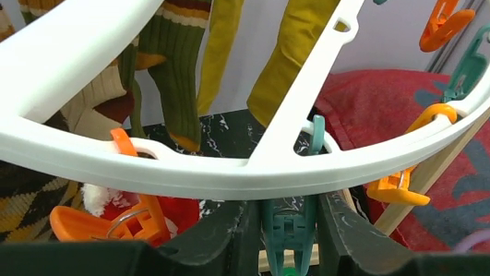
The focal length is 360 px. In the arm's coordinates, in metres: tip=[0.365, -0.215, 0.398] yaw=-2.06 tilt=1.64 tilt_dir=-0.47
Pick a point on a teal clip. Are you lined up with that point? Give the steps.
Teal clip: pixel (289, 232)
Going straight down, the gripper lands at: (292, 189)
Gap right in the image ≈ -0.002 m
Gap up in the image ≈ -0.022 m
Image right, in the arm's axes = (cos(yaw), sin(yaw)) = (cos(-2.06), sin(-2.06)) = (-0.470, -0.883)
Image up, in the arm's axes = (-sin(yaw), cos(yaw)) = (0.883, -0.470)
Move = gap right * image right + gap up * image up = -0.002 * (-0.470, -0.883) + (-0.022) * (0.883, -0.470) = (-0.018, 0.012) m
New position = tip + move = (0.365, -0.215) + (-0.018, 0.012) = (0.347, -0.203) m
Distance to move = sqrt((-0.018)^2 + 0.012^2) = 0.022 m
Lined up (within 0.02 m)? 0.022 >= 0.02, so no
